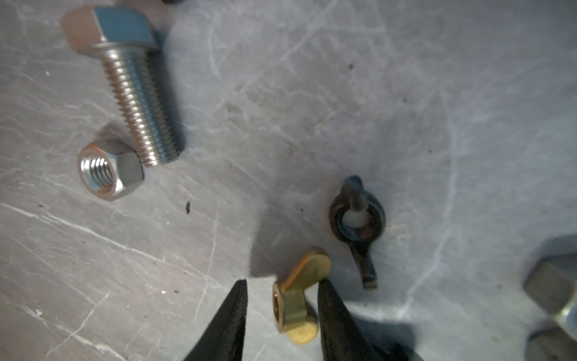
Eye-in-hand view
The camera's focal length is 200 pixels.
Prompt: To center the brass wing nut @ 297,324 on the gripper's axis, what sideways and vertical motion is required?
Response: Right 0.8 cm; down 1.1 cm

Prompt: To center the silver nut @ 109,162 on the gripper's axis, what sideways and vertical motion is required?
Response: Left 7.4 cm; up 5.3 cm

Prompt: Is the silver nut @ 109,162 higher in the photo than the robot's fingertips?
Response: Yes

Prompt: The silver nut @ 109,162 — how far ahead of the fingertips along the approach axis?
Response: 2.0 cm

